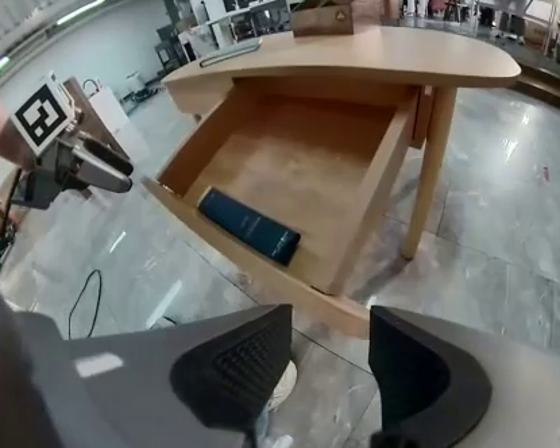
**Question:** Give me the range from the camera to the surface at (185, 54).
A: 3188 mm
B: 5501 mm
C: 1847 mm
D: 9494 mm
**Answer:** A

**Question:** Assess if the surface at (190, 174) is at a larger distance from the camera than the surface at (343, 173).
A: No
B: Yes
**Answer:** B

**Question:** From this vantage point, how far off is the surface at (406, 70)?
A: 146 mm
B: 83 mm
C: 47 mm
**Answer:** A

**Question:** closer one? the surface at (197, 97) / the surface at (329, 69)
A: the surface at (329, 69)
B: the surface at (197, 97)
**Answer:** A

